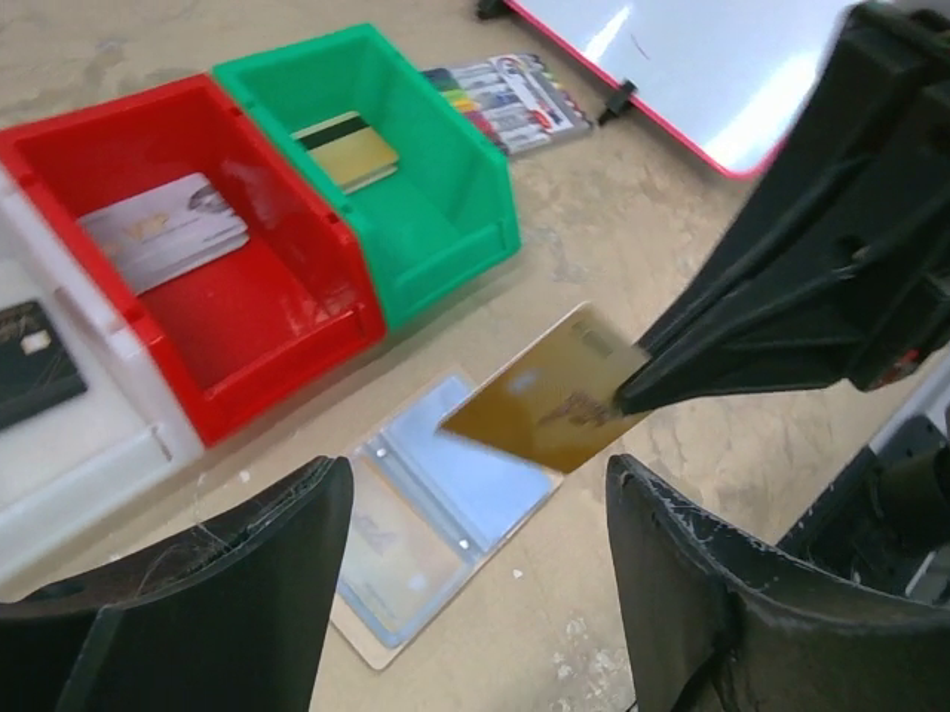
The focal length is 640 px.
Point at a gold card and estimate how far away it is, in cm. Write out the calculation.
Position in the image: (541, 414)
Edge pixels: (504, 451), (631, 344)
Apparent size = √((631 - 504)² + (451 - 344)²) = 166 px
Real size ≈ 5.0 cm
Distance from the camera = focal length · real size / apparent size = 640 · 5.0 / 166 = 19.3 cm
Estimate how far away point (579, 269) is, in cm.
49.8
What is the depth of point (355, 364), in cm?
40.1
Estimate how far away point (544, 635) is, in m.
0.363
